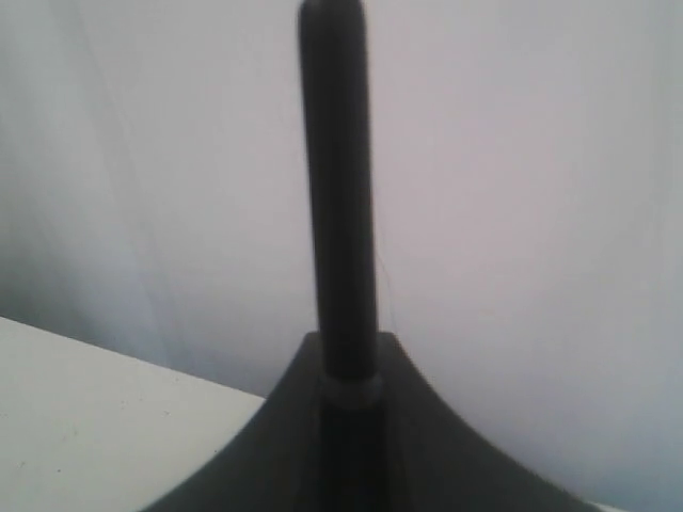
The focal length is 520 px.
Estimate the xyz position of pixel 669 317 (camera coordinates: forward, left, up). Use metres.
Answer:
(0.354, -0.220, -0.056)

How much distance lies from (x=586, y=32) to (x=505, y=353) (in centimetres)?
25.0

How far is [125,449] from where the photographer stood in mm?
445

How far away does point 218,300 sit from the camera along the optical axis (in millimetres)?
619

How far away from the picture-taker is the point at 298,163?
471 mm

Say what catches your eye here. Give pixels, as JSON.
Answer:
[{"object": "brush", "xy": [337, 193]}]

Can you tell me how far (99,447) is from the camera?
45.1 cm

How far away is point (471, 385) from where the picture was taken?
467 mm

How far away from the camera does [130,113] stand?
56.7cm

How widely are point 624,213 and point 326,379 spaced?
0.313m

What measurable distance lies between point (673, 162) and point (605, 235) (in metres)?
0.062

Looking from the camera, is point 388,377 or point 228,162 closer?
point 388,377

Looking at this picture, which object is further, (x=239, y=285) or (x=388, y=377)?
(x=239, y=285)

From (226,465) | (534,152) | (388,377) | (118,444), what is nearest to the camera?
(226,465)

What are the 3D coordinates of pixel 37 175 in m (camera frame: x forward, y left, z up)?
(0.725, 0.413, 0.079)

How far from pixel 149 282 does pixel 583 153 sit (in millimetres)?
541

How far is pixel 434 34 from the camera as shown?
36.0 centimetres

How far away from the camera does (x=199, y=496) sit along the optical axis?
2.44 inches
